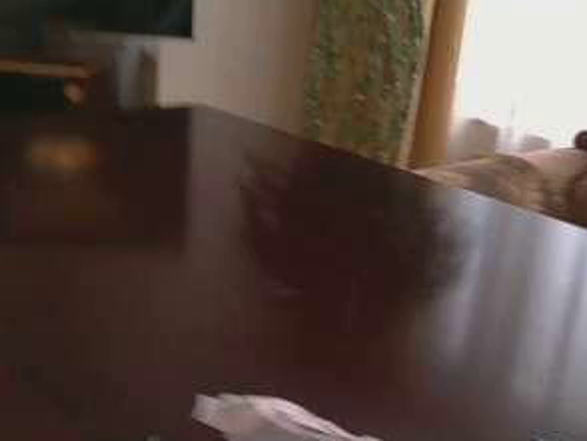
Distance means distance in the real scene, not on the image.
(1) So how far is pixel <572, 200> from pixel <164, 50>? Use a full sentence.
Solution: The real-world distance between pixel <572, 200> and pixel <164, 50> is approximately 150 cm.
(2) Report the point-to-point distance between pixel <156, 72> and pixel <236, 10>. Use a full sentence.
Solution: The direct distance between pixel <156, 72> and pixel <236, 10> works out to 36 cm.
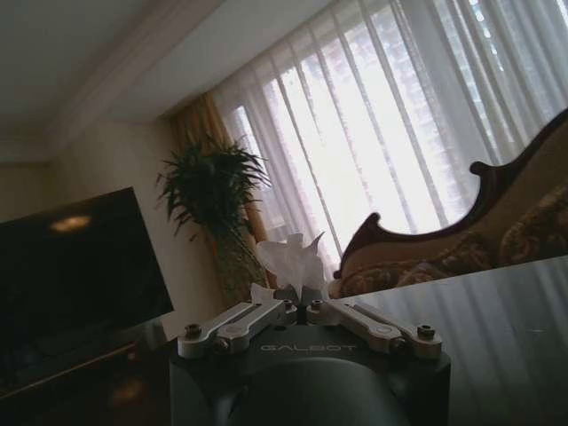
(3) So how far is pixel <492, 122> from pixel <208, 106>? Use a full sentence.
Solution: The real-world distance between pixel <492, 122> and pixel <208, 106> is approximately 205 cm.
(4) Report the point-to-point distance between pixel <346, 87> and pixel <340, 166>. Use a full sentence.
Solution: The direct distance between pixel <346, 87> and pixel <340, 166> works out to 54 cm.
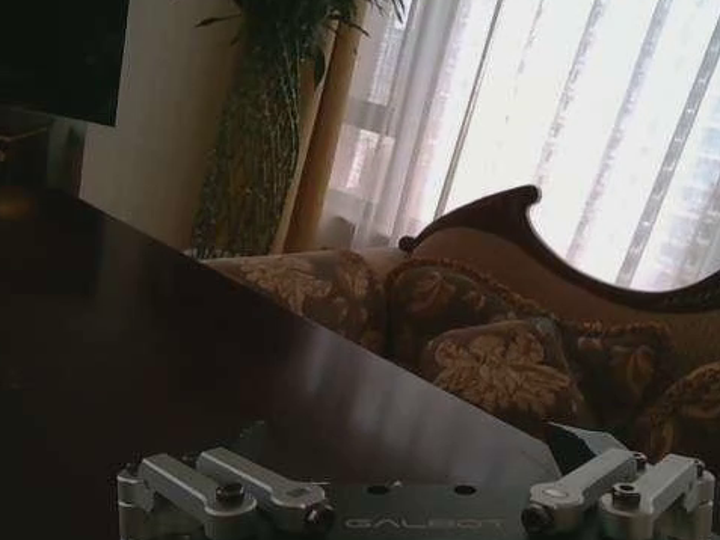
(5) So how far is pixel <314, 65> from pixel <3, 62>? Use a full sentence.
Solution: The real-world distance between pixel <314, 65> and pixel <3, 62> is approximately 102 cm.
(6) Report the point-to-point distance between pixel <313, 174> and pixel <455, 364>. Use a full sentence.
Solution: The direct distance between pixel <313, 174> and pixel <455, 364> works out to 157 cm.
